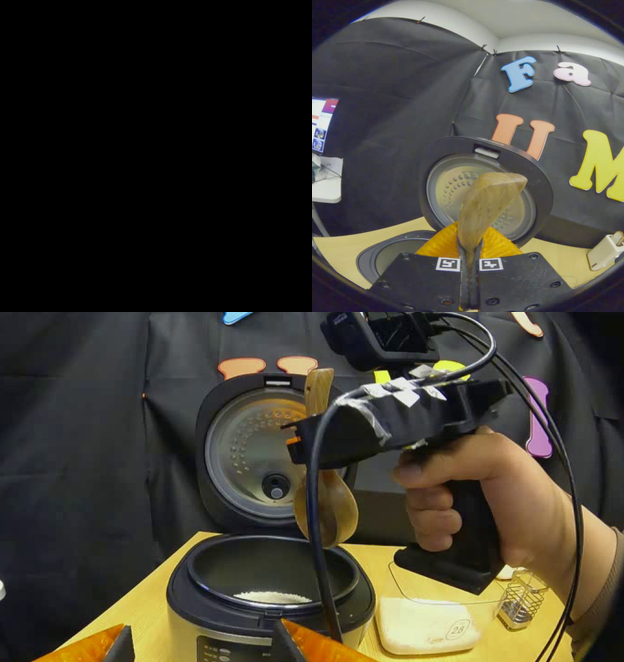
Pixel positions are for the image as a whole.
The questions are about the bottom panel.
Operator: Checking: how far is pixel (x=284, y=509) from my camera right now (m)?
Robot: 0.391
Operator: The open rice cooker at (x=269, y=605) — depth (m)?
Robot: 0.212
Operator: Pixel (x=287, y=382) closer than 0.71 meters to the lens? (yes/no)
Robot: yes
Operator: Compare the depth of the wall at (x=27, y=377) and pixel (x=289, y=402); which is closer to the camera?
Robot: pixel (x=289, y=402)
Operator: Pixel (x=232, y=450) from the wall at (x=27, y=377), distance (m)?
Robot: 0.685
